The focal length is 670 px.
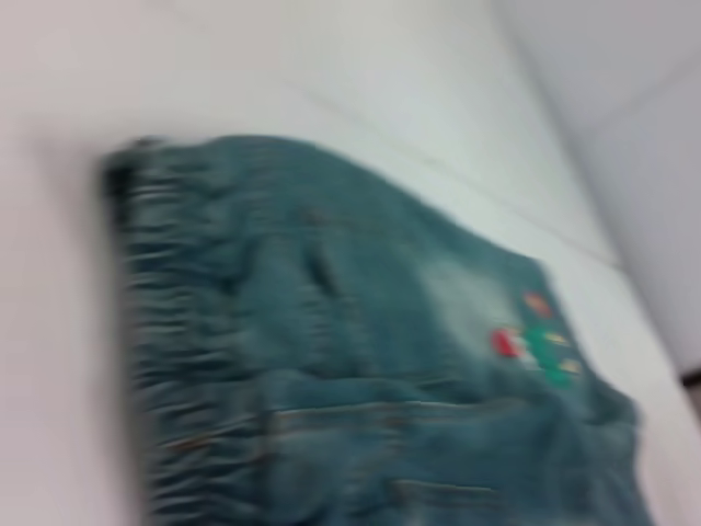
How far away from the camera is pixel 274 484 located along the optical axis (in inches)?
10.84

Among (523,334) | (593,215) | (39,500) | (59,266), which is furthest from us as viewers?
(593,215)

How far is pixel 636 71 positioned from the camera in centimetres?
100.2

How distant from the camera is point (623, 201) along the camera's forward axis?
1.00 metres

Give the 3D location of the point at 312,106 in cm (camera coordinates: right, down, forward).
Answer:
(-2.3, -11.9, 49.8)

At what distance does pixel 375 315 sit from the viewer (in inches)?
16.12

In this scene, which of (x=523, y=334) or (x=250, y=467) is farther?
(x=523, y=334)

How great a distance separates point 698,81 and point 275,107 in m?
0.74

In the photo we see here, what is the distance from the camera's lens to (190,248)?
0.31 meters

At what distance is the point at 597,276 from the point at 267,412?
683 millimetres

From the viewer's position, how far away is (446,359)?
457 millimetres

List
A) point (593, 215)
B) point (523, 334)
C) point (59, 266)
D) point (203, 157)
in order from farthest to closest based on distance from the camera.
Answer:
point (593, 215) > point (523, 334) > point (203, 157) > point (59, 266)

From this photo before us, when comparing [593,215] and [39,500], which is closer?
[39,500]

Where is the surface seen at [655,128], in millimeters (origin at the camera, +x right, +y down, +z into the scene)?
(451, -200, 976)

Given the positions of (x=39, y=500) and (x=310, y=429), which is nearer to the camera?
(x=39, y=500)

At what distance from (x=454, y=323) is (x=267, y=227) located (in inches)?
7.36

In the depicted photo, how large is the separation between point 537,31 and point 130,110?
93.9cm

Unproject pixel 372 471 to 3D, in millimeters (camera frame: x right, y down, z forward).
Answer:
(14, 102, 333)

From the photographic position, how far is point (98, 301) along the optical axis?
0.27 m

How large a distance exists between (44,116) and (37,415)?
0.14 metres

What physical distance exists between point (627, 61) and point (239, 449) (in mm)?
958

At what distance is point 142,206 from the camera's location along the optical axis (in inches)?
11.57

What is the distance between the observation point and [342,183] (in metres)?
0.45
